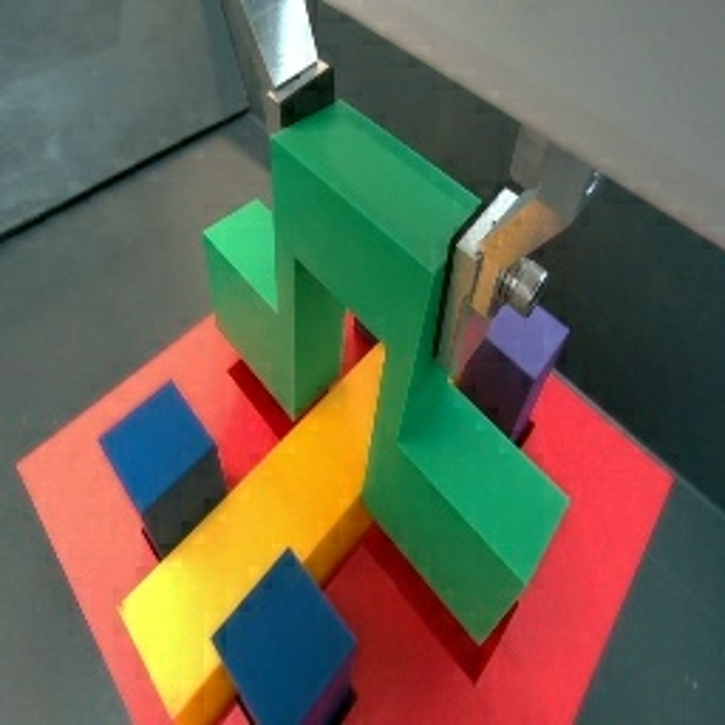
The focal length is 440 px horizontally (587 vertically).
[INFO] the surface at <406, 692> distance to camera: 0.17 meters
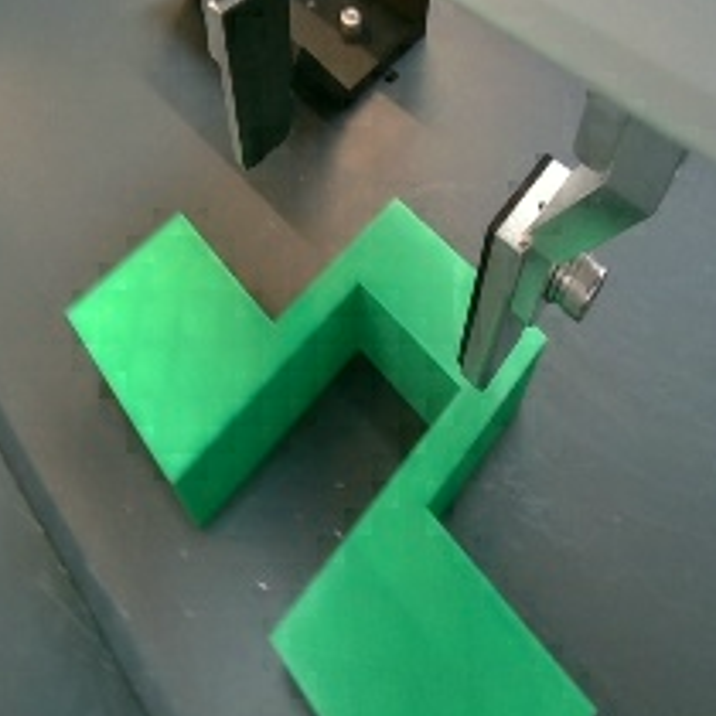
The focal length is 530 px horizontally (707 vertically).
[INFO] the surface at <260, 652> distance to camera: 0.15 meters
